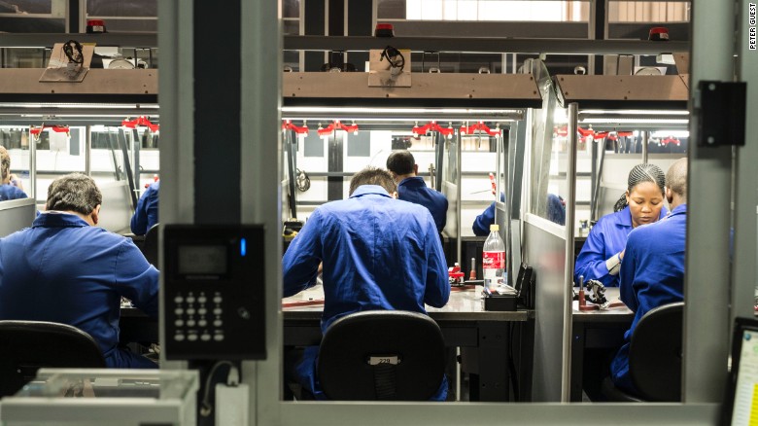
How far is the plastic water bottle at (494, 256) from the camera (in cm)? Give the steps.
Endpoints: (492, 223), (495, 288)
Real size ≈ 28.1 cm
Apparent size = √((495 − 492)² + (288 − 223)²) = 65 px
Focal length ≈ 780 px
Depth = focal length × real size / apparent size = 780 × 28.1 / 65 = 337.2 cm
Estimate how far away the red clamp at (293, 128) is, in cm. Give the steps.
Endpoints: (282, 124), (308, 131)
Real size ≈ 19.4 cm
Apparent size = √((308 − 282)² + (131 − 124)²) = 27 px
Depth = focal length × real size / apparent size = 780 × 19.4 / 27 = 560.4 cm
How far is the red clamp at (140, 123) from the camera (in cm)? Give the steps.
Endpoints: (121, 122), (159, 127)
Real size ≈ 25.0 cm
Apparent size = √((159 − 121)² + (127 − 122)²) = 38 px
Depth = focal length × real size / apparent size = 780 × 25.0 / 38 = 513.2 cm
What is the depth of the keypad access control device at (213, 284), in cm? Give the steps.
Endpoints: (213, 224), (213, 360)
Real size ≈ 21.5 cm
Apparent size = 360 − 224 = 136 px
Depth = focal length × real size / apparent size = 780 × 21.5 / 136 = 123.3 cm
